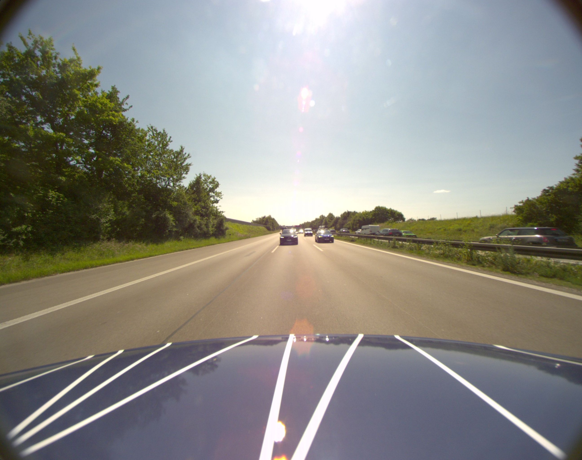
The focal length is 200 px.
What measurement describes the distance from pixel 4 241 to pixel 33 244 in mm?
1412

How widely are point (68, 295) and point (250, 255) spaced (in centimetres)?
883

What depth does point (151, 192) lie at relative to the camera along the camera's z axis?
76.1 ft

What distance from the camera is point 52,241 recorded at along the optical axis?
12.0m

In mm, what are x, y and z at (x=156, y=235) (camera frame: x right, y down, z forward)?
(-14685, 383, 22142)

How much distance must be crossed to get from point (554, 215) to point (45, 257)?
151 ft

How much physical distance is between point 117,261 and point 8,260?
4.07 m

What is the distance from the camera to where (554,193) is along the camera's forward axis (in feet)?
78.2

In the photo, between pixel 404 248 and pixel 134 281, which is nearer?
pixel 134 281

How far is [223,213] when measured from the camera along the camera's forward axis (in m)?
41.2

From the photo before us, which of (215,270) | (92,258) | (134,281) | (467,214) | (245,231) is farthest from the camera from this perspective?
(245,231)

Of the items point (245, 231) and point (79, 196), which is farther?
point (245, 231)

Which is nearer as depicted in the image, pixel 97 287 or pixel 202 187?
pixel 97 287

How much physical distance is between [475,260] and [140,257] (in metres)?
17.9

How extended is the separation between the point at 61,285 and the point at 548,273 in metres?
16.1

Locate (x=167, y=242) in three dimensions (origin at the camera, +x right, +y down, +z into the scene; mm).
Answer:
(-13772, 1094, 22576)

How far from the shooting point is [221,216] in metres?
41.8

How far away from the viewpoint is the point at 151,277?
794 centimetres

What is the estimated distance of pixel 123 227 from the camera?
677 inches

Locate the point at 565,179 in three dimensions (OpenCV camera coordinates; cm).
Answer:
(3211, -618, 2401)

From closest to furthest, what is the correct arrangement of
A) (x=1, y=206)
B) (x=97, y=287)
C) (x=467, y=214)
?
1. (x=97, y=287)
2. (x=1, y=206)
3. (x=467, y=214)

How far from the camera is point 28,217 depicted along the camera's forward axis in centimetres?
1074

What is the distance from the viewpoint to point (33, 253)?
1098cm
